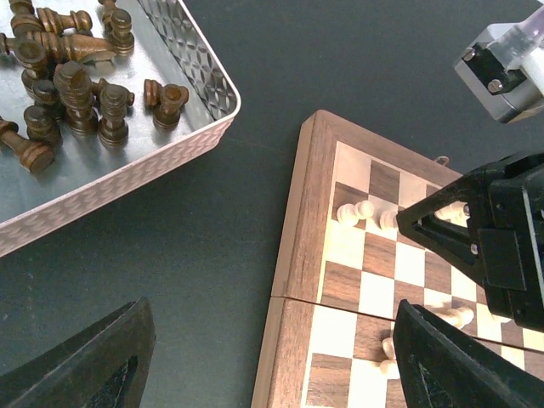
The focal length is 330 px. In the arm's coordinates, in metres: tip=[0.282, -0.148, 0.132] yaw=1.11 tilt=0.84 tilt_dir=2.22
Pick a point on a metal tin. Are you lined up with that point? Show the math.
Metal tin: at (127, 183)
Where the gripper would land, going straight down: (186, 312)
Error right in the image ~ -0.043 m
Error up in the image ~ 0.070 m
Image right, in the arm's axes = (cos(yaw), sin(yaw)) = (cos(1.11), sin(1.11)) = (0.445, 0.896)
Image up, in the arm's axes = (-sin(yaw), cos(yaw)) = (-0.896, 0.445)
Move = error right * image right + error up * image up = -0.043 * (0.445, 0.896) + 0.070 * (-0.896, 0.445) = (-0.082, -0.007) m
New position = tip + move = (0.282, -0.148) + (-0.082, -0.007) = (0.200, -0.155) m
Length of the move = sqrt((-0.082)**2 + (-0.007)**2) = 0.082 m
Lined up (within 0.02 m)? 0.082 >= 0.02, so no
